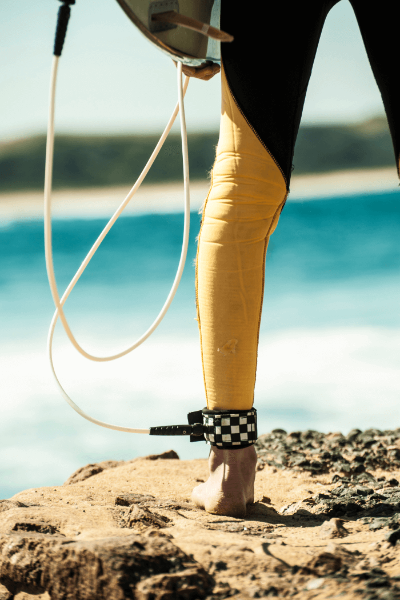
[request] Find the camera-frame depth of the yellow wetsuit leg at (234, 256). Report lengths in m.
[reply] 1.3 m
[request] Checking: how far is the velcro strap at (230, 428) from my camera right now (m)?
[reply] 1.3 m
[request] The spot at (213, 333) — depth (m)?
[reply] 1.3 m
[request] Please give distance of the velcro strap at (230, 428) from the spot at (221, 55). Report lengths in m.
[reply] 0.6 m
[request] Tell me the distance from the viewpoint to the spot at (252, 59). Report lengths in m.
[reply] 1.3 m
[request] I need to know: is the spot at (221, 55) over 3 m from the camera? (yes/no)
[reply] no
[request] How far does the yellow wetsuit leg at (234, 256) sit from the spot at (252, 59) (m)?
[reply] 0.3 m
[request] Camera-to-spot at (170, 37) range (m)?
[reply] 1.3 m
